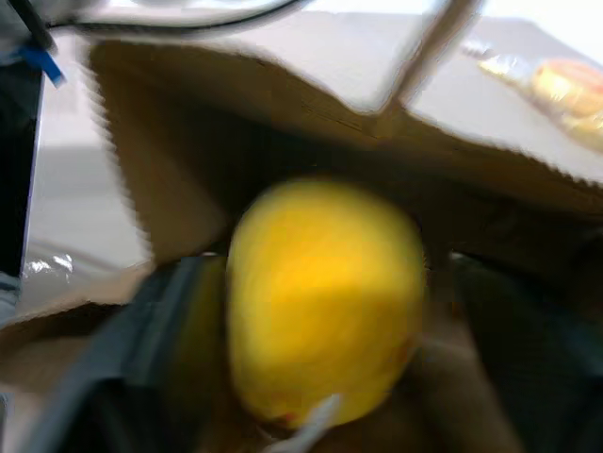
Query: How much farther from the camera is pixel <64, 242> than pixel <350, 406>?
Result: 128 mm.
